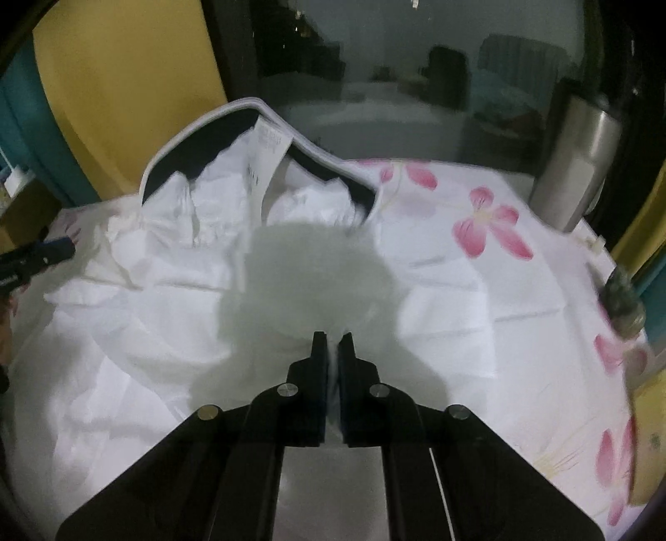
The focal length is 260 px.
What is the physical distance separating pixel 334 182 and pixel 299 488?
0.197 m

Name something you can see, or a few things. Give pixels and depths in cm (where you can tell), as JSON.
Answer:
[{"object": "garment", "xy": [146, 333], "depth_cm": 14.6}, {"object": "steel tumbler", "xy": [579, 166]}, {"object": "yellow pack", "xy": [649, 436]}]

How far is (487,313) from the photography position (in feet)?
0.466

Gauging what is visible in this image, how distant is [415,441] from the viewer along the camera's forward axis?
0.058 m

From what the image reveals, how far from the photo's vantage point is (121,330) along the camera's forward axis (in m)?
0.147

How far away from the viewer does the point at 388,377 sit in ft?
0.404

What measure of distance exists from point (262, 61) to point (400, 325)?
40.2 centimetres

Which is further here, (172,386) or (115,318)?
(115,318)

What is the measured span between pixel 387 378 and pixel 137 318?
0.181 m

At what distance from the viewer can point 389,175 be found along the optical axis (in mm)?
264

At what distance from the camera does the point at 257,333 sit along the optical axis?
0.480 feet

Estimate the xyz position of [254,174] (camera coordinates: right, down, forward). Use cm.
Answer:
(-6.5, -8.6, 19.8)

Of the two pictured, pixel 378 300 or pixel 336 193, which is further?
pixel 336 193

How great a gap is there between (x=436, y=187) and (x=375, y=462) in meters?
0.251

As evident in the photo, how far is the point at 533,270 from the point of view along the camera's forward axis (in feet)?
0.549

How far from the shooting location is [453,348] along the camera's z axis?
0.130m

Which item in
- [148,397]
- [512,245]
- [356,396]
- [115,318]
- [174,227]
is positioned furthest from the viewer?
[174,227]

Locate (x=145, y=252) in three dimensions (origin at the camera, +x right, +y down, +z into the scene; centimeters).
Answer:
(-17.6, -2.3, 19.6)
